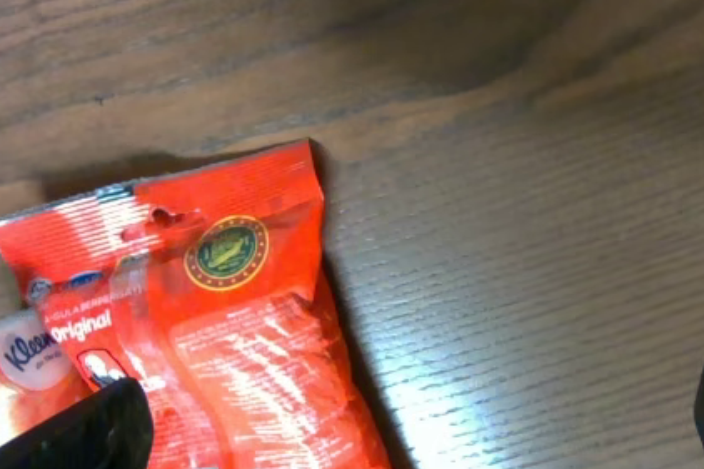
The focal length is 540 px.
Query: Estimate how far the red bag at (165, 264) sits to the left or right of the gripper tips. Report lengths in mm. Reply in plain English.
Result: The left-right offset of the red bag at (165, 264) with respect to the end effector is 83 millimetres left.
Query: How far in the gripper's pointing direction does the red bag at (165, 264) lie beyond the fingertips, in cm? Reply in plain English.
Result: The remaining forward travel before the fingers are even with the red bag at (165, 264) is 8.6 centimetres.
